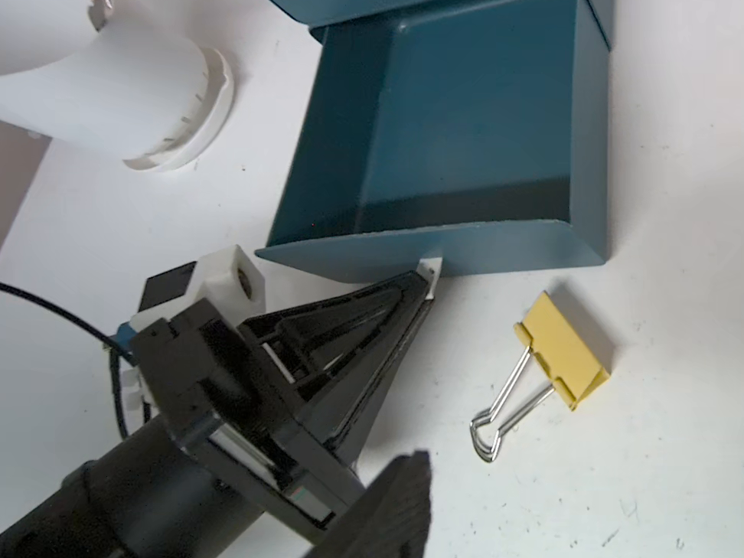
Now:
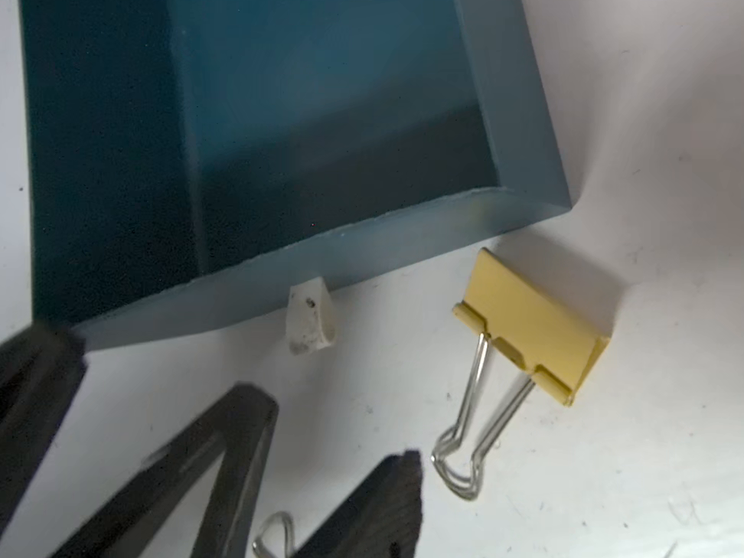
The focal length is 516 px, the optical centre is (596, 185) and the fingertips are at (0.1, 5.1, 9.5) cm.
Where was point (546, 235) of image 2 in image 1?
[585, 295]
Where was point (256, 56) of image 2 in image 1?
[430, 119]
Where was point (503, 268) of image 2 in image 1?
[553, 306]
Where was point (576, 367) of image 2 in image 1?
[582, 384]
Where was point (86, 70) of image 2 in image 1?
[335, 110]
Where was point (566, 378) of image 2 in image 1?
[575, 390]
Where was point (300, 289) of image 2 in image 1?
[426, 262]
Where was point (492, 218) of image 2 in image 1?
[557, 249]
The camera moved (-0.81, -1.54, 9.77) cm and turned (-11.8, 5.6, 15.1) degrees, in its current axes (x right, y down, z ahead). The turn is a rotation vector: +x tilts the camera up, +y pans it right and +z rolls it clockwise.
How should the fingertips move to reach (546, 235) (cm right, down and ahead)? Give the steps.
Same point in image 1: (585, 295)
Lens distortion: small, but non-square pixels can throw off triangulation
Depth by eye ≈ 19.2 cm
Right of the camera ≈ -1.9 cm
Down from the camera ≈ 1.7 cm
From the fingertips = (right, down, depth) - fingertips = (-1.9, 1.7, 19.2) - (0.1, 5.1, 9.5) = (-2.0, -3.4, 9.7) cm
Is that point where the fingertips would close? no
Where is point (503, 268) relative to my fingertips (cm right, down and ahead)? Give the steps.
Same point in image 1: (553, 306)
Lens distortion: small, but non-square pixels can throw off triangulation
Depth by eye ≈ 17.4 cm
Right of the camera ≈ -3.2 cm
Down from the camera ≈ 2.6 cm
From the fingertips = (right, down, depth) - fingertips = (-3.2, 2.6, 17.4) - (0.1, 5.1, 9.5) = (-3.3, -2.5, 7.9) cm
Is that point where the fingertips would close? no
